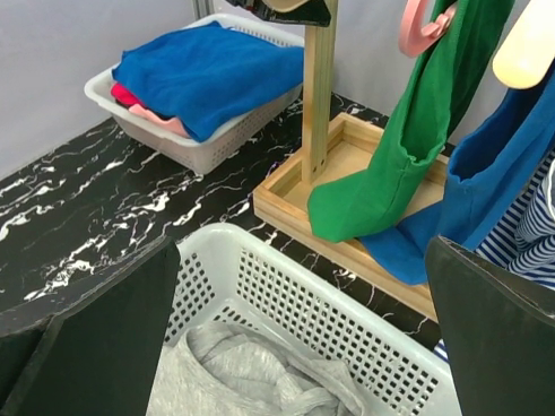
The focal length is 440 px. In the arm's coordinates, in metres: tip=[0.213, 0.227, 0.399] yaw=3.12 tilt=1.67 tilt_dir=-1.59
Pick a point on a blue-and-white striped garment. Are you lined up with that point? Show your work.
Blue-and-white striped garment: at (536, 233)
Where the gripper would land if lowered vertically: below the image
Offset right in the image: about 0.192 m
Offset up in the image: about 0.138 m
Image right, in the arm's axes = (cos(yaw), sin(yaw)) = (cos(3.12), sin(3.12)) = (-1.000, 0.022)
Image up, in the arm's axes = (-sin(yaw), cos(yaw)) = (-0.022, -1.000)
Move = offset right * image right + offset up * image up = 0.192 * (-1.000, 0.022) + 0.138 * (-0.022, -1.000) = (-0.195, -0.134) m
New position = tip + move = (0.213, 0.227) + (-0.195, -0.134) = (0.018, 0.093) m
Distance to move = sqrt((-0.195)^2 + (-0.134)^2) = 0.237 m
Lined up (within 0.02 m)? 0.237 >= 0.02, so no
